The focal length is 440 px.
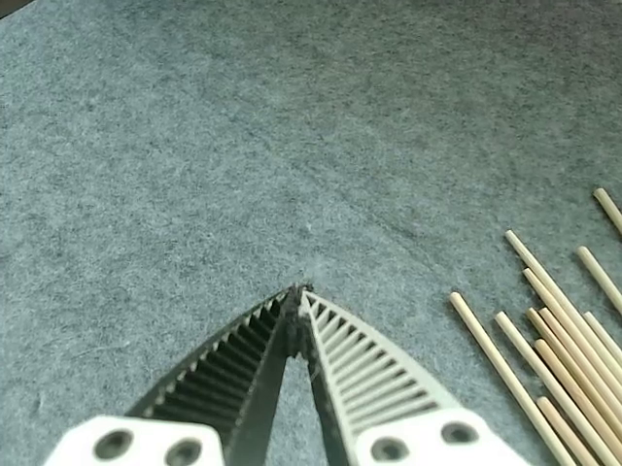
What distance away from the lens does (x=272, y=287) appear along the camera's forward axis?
23.1cm

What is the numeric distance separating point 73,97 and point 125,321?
16.8 cm

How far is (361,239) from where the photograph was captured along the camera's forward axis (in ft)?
0.805

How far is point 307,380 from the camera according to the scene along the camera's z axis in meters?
0.207

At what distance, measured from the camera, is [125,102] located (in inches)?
11.58

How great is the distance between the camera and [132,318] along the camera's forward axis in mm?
222

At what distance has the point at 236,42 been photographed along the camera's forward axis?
326 millimetres

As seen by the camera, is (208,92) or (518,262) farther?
(208,92)

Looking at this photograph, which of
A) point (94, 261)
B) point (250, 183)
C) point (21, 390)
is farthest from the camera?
point (250, 183)

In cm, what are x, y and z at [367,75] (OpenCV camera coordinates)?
(4.0, -11.2, 31.1)

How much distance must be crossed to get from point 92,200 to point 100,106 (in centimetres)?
7.6

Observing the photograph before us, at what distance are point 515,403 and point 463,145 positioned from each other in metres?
0.155

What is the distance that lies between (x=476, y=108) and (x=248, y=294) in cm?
19.7

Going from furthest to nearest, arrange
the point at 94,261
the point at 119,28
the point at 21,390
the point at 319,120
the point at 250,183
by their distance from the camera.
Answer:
the point at 119,28, the point at 319,120, the point at 250,183, the point at 94,261, the point at 21,390

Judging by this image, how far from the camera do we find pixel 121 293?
0.749 ft

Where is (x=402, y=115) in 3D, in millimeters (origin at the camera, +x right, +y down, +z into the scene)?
(61, -79, 293)

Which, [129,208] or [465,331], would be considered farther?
[129,208]

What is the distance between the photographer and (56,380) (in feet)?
0.678

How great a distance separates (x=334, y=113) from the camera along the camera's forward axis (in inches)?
11.51

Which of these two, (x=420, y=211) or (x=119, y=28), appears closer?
(x=420, y=211)

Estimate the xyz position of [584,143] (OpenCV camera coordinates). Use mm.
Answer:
(175, -58, 282)

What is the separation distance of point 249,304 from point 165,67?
189mm

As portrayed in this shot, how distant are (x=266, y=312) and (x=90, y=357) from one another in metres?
0.135
